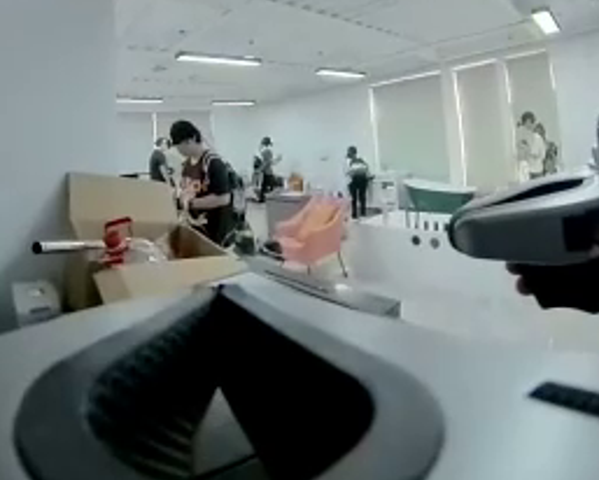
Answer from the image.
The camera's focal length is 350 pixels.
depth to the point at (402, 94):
6.0 metres.
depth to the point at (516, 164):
5.5 metres.
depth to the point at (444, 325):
3.1 metres.
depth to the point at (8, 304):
1.3 metres.
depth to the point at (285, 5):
2.9 metres.
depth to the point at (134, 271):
1.0 metres.
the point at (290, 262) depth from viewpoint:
4.1 metres.
